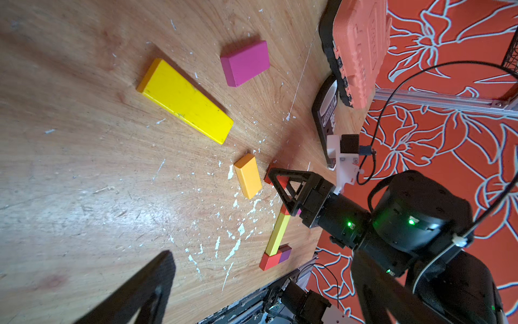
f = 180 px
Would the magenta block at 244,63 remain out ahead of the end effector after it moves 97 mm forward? Yes.
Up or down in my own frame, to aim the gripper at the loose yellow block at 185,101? Up.
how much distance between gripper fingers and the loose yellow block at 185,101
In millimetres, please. 135 mm.
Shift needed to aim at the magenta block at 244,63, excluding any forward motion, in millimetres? Left: 18 mm, up: 84 mm.
